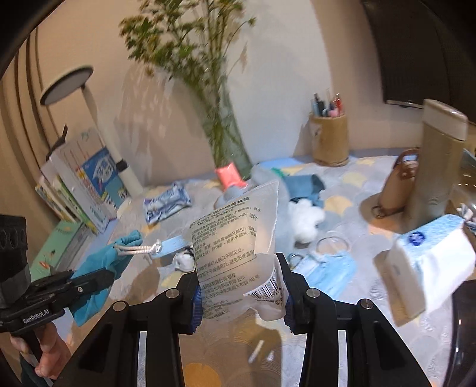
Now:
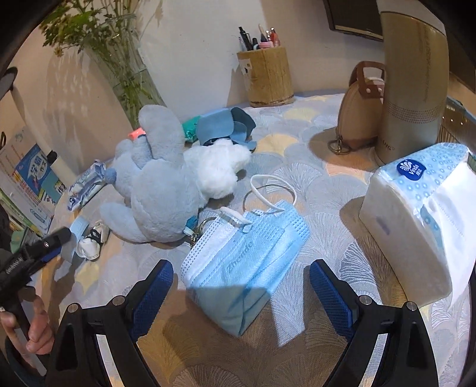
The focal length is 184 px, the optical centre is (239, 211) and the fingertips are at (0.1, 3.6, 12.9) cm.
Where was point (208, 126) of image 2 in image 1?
[293, 185]
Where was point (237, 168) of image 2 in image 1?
[316, 223]
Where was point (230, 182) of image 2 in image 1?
[313, 234]
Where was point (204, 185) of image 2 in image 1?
[297, 234]
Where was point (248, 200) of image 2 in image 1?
[321, 245]
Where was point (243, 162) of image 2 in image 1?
[320, 220]
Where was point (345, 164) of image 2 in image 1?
[381, 226]
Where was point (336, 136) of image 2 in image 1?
[378, 204]
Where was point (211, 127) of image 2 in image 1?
[296, 187]
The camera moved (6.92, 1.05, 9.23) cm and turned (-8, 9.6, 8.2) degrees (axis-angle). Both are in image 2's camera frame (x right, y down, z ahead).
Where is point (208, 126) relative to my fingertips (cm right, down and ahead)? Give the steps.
In image 1: (293, 185)
Lens distortion: too large to triangulate
Depth by eye ≈ 20.5 cm
Right of the camera ≈ -3.8 cm
Down from the camera ≈ -10.4 cm
From the fingertips = (right, down, depth) − fingertips = (-3.8, -10.4, 20.5) − (0.1, 3.6, 12.9) = (-3.9, -14.0, 7.6) cm
Between the fingers? no
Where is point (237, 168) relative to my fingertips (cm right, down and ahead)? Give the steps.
In image 1: (316, 223)
Lens distortion: too large to triangulate
Depth by eye ≈ 16.8 cm
Right of the camera = (x − centre x) × depth ÷ focal length = (237 − 239) × 16.8 ÷ 184 = -0.2 cm
Down from the camera = (y − centre y) × depth ÷ focal length = (168 − 211) × 16.8 ÷ 184 = -3.9 cm
From the fingertips = (right, down, depth) − fingertips = (-0.2, -3.9, 16.8) − (0.1, 3.6, 12.9) = (-0.3, -7.5, 3.9) cm
Between the fingers? no
